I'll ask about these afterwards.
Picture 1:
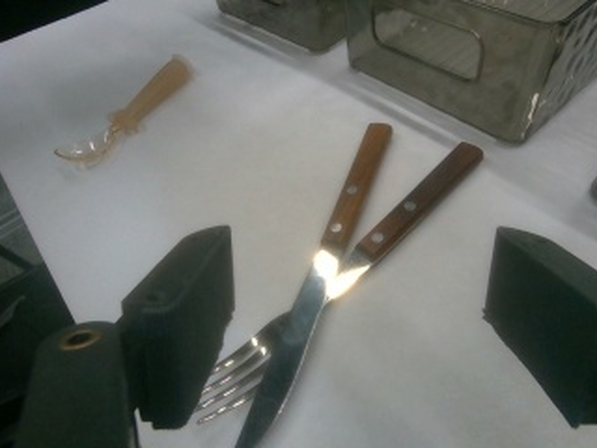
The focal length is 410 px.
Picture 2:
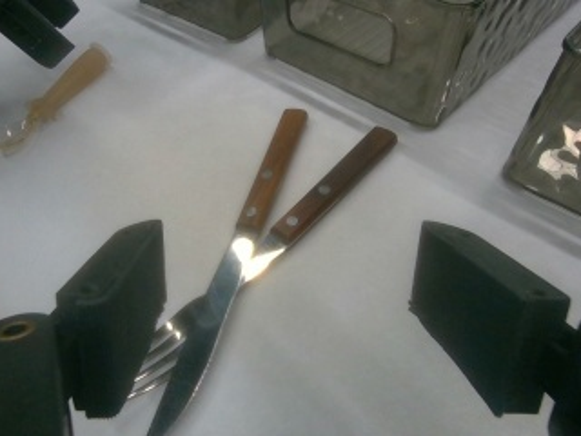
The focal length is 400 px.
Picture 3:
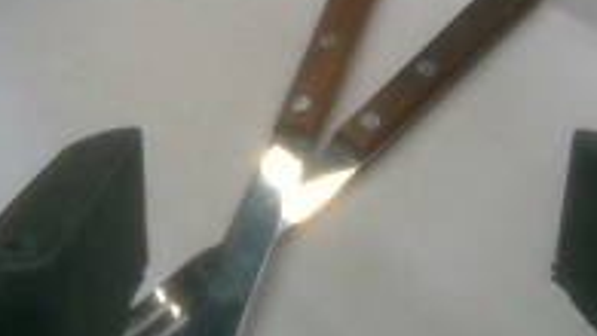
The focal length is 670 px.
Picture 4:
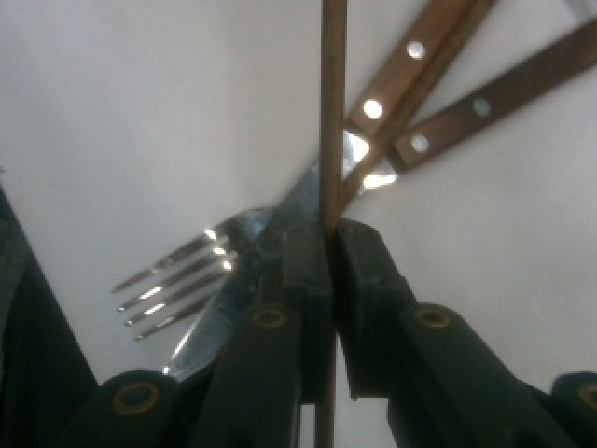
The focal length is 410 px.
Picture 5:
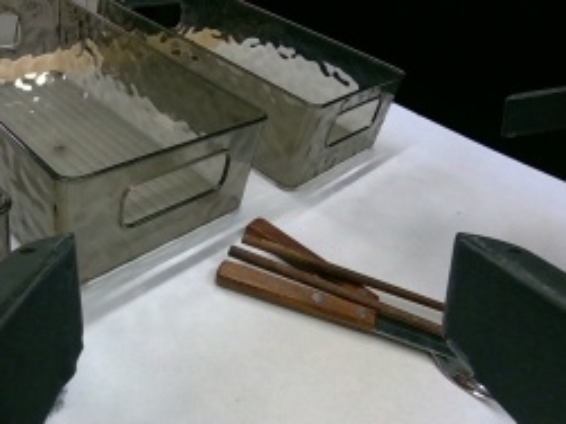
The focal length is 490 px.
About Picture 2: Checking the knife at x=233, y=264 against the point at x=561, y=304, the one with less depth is the point at x=561, y=304.
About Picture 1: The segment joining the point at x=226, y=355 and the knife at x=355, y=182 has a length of 11.4 cm.
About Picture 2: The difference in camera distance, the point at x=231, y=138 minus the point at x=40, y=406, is 21.1 cm.
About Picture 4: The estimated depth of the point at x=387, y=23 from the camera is 15.7 cm.
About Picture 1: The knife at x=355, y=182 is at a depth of 22.9 cm.
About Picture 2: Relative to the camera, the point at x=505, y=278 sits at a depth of 7.4 cm.
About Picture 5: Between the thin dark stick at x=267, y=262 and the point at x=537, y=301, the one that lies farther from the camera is the thin dark stick at x=267, y=262.
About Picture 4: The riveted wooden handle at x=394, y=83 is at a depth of 14.4 cm.
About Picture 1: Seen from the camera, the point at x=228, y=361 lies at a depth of 18.8 cm.
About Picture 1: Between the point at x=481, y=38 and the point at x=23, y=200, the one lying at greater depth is the point at x=23, y=200.
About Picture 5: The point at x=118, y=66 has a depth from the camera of 40.4 cm.
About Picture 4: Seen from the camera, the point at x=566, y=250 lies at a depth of 15.6 cm.
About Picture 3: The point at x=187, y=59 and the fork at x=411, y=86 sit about 8.0 cm from each other.
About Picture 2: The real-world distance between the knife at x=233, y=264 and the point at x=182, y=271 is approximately 2.9 cm.
